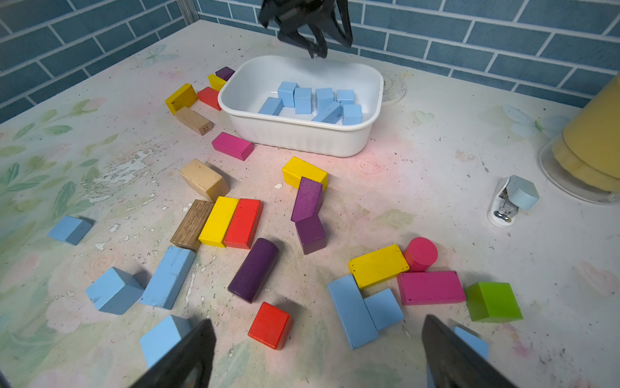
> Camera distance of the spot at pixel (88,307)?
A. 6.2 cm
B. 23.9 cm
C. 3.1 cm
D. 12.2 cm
B
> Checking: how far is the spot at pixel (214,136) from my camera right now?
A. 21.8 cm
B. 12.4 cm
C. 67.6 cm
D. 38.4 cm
D
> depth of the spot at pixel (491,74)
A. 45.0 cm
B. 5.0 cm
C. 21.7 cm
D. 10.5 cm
A
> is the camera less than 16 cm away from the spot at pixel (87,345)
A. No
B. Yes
A
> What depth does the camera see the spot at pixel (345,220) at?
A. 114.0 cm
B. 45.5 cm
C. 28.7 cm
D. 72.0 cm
C
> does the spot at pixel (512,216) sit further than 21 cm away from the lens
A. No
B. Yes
B
